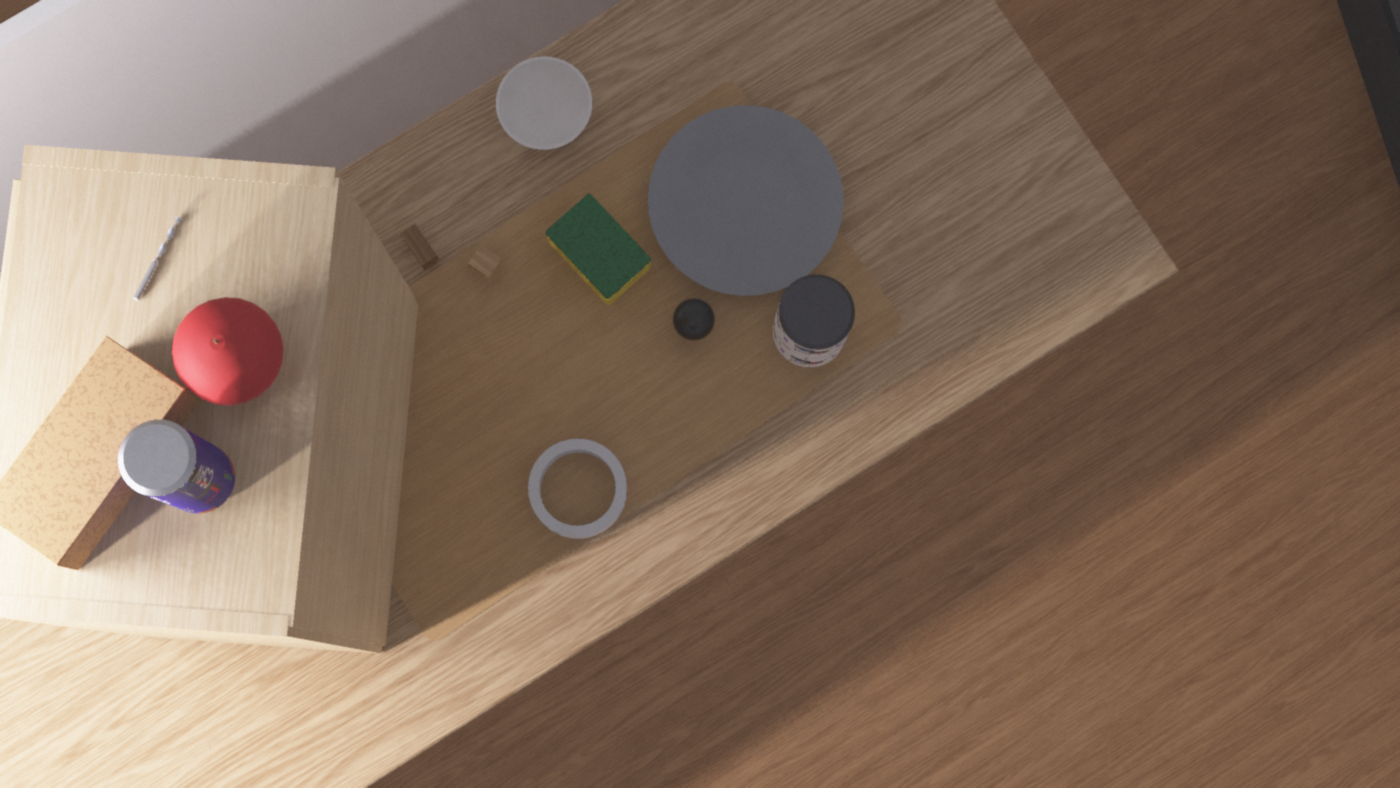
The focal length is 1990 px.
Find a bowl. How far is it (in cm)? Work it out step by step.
Pixel: (544, 103)
Opposite edges: (496, 103), (591, 103)
Size in pixels = 591 − 496 = 95 px
True size ≈ 9.7 cm
Distance = focal length × true size ÷ size in pixels = 1990 × 9.7 ÷ 95 = 203.2 cm
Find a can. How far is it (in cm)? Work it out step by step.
Pixel: (813, 320)
Opposite edges: (778, 309), (849, 332)
Size in pixels = √((849 − 778)² + (332 − 309)²) = 75 px
True size ≈ 7.2 cm
Distance = focal length × true size ÷ size in pixels = 1990 × 7.2 ÷ 75 = 191.0 cm
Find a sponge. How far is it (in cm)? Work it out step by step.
Pixel: (598, 249)
Opposite edges: (565, 213), (631, 284)
Size in pixels = √((631 − 565)² + (284 − 213)²) = 97 px
True size ≈ 9.8 cm
Distance = focal length × true size ÷ size in pixels = 1990 × 9.8 ÷ 97 = 201.1 cm
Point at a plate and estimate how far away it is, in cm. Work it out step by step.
Pixel: (745, 200)
Opposite edges: (659, 157), (832, 243)
Size in pixels = √((832 − 659)² + (243 − 157)²) = 193 px
True size ≈ 19.7 cm
Distance = focal length × true size ÷ size in pixels = 1990 × 19.7 ÷ 193 = 203.1 cm
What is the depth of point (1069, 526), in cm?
278.2
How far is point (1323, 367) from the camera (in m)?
2.822
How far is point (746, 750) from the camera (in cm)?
272.7
